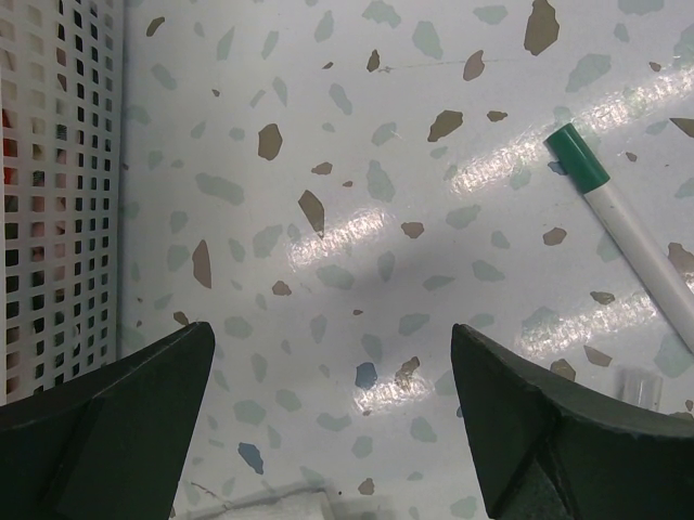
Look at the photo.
The green cap — how long is it, in centimetres?
Answer: 3.0 cm
What's the camera depth reading for the white basket, in centimetres?
Answer: 18.0 cm
